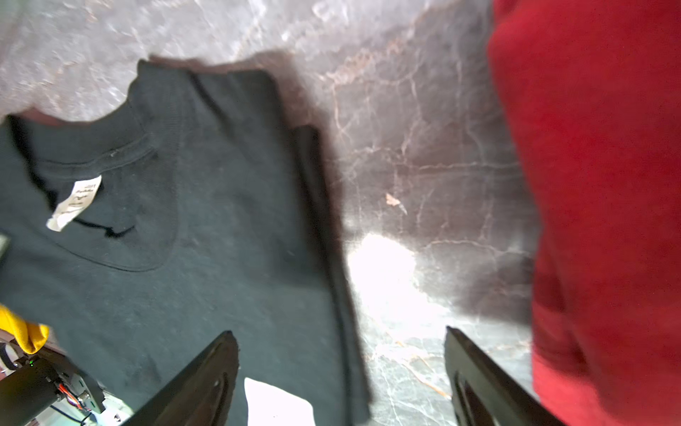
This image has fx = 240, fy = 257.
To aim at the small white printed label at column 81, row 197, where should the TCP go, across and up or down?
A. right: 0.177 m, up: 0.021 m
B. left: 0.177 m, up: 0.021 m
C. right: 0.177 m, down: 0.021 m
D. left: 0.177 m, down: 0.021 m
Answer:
B
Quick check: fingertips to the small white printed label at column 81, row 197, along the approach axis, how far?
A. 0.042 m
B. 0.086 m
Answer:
B
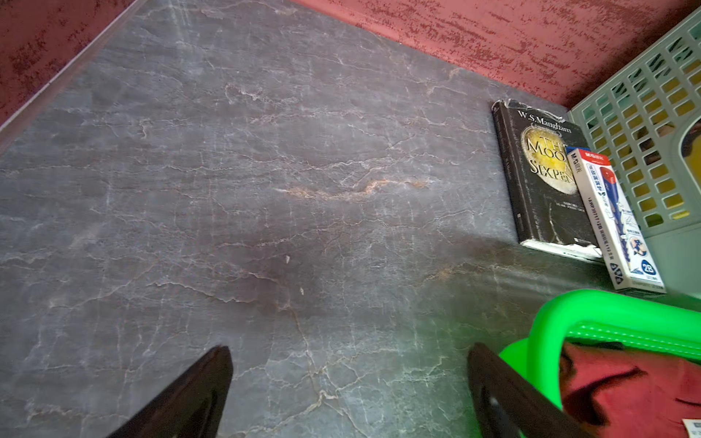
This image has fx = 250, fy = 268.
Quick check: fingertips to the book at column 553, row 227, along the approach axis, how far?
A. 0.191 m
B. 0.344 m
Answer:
A
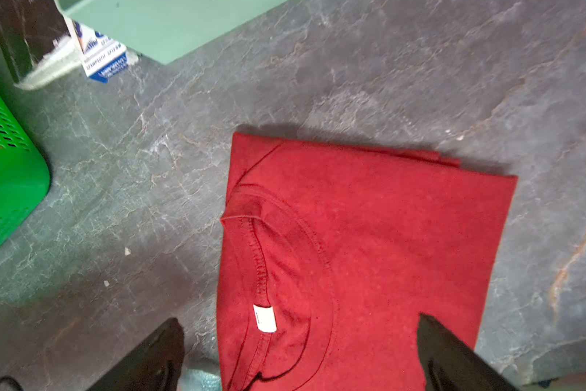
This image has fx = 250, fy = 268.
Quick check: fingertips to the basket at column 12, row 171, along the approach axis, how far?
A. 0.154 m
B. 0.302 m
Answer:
A
